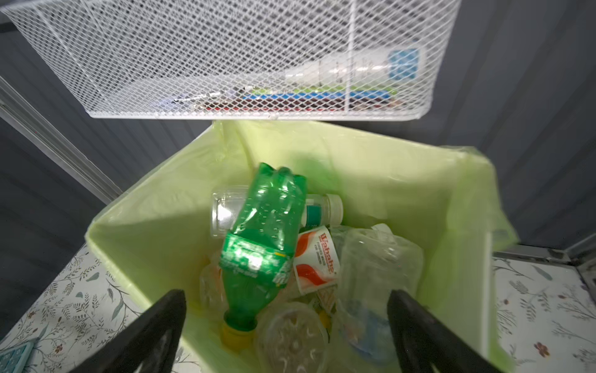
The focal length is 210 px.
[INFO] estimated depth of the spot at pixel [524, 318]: 345 mm
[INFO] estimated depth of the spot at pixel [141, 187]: 215 mm
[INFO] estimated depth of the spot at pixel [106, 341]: 420 mm
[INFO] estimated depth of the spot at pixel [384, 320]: 191 mm
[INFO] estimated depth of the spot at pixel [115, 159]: 580 mm
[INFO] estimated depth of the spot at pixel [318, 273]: 221 mm
